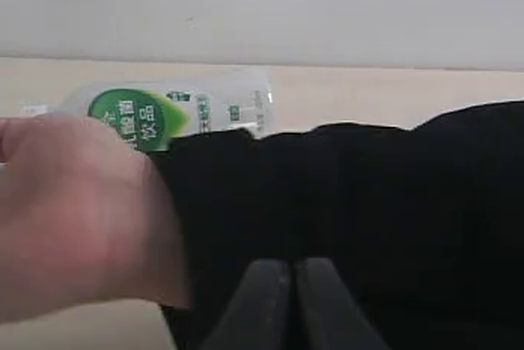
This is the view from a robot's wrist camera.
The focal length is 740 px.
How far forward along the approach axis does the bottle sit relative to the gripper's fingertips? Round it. 15 inches
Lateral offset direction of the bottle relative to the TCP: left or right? Left
